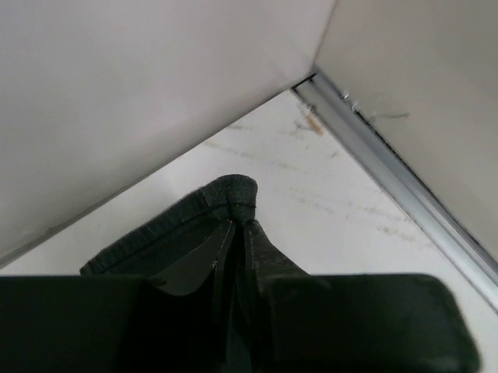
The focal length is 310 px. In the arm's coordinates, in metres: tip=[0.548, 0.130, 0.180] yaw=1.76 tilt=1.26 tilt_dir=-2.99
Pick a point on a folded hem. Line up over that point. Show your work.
Folded hem: at (227, 190)
Spot straight below the gripper: (239, 223)
Offset right in the picture ≈ -0.007 m
Offset up in the picture ≈ 0.012 m
Picture right, in the arm's axes = (cos(yaw), sin(yaw)) = (cos(1.76), sin(1.76)) = (-0.188, 0.982)
Picture up, in the arm's axes = (-sin(yaw), cos(yaw)) = (-0.982, -0.188)
Move = offset right × picture right + offset up × picture up = -0.007 × (-0.188, 0.982) + 0.012 × (-0.982, -0.188) = (-0.010, -0.009) m
Goal = tip + move = (0.548, 0.130) + (-0.010, -0.009) = (0.538, 0.121) m
Length of the move = √((-0.010)² + (-0.009)²) = 0.013 m
Lined up to begin with (within 0.02 m)? 0.013 < 0.02, so yes
